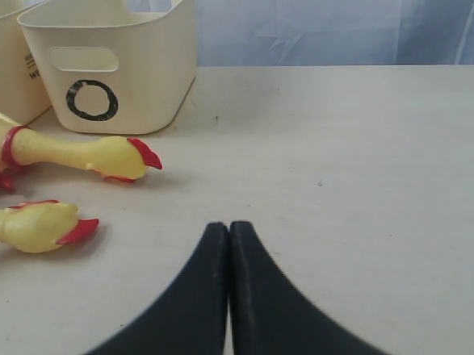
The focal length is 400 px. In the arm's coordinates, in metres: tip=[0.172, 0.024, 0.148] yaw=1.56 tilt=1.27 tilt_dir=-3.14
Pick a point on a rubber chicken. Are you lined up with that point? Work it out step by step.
Rubber chicken: at (31, 226)
Where the gripper would land if it went straight down: below the picture
Gap right in the picture: about -0.171 m
Gap up in the picture: about 0.153 m
Picture right, in the arm's axes = (cos(yaw), sin(yaw)) = (cos(1.56), sin(1.56)) = (0.011, 1.000)
Picture up, in the arm's axes = (-sin(yaw), cos(yaw)) = (-1.000, 0.011)
Move = gap right * picture right + gap up * picture up = -0.171 * (0.011, 1.000) + 0.153 * (-1.000, 0.011) = (-0.155, -0.169) m
New position = tip + move = (0.172, 0.024) + (-0.155, -0.169) = (0.017, -0.145) m
Distance to move = sqrt((-0.155)^2 + (-0.169)^2) = 0.229 m
Lined up (within 0.02 m)? 0.229 >= 0.02, so no
